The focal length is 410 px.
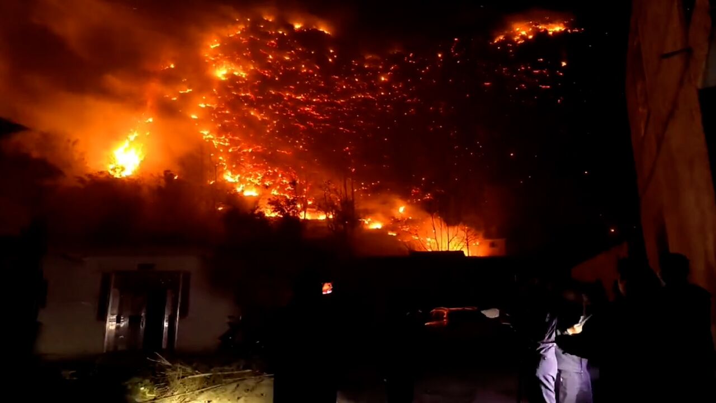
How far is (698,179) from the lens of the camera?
461 cm

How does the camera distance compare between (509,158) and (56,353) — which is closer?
(56,353)

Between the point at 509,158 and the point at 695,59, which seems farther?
the point at 509,158

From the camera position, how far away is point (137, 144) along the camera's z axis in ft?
67.4

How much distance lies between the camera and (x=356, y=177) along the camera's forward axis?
2345 centimetres

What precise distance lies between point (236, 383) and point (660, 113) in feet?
27.5

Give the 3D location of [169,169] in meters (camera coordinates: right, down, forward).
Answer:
(-9.40, -1.58, 20.56)

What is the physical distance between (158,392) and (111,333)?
255 inches

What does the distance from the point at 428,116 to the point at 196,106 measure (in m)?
13.3

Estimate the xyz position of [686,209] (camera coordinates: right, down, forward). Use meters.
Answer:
(4.07, 0.09, 5.10)

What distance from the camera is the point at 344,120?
82.9 ft

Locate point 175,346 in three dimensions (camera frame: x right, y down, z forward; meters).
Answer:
(-5.42, 4.30, 12.25)

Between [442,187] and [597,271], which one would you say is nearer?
[597,271]

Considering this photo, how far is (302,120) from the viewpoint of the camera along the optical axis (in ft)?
82.7

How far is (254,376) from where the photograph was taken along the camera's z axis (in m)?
7.71

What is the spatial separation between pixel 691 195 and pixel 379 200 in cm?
1808

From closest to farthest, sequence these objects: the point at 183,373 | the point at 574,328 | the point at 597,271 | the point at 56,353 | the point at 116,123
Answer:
the point at 574,328
the point at 183,373
the point at 597,271
the point at 56,353
the point at 116,123

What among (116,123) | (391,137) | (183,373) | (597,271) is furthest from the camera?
(391,137)

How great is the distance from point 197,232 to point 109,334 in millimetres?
3847

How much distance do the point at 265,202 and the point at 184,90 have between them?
7.98m

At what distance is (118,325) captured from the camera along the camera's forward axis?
1257 centimetres

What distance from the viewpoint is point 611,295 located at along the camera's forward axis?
887 centimetres

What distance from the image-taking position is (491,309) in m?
6.31
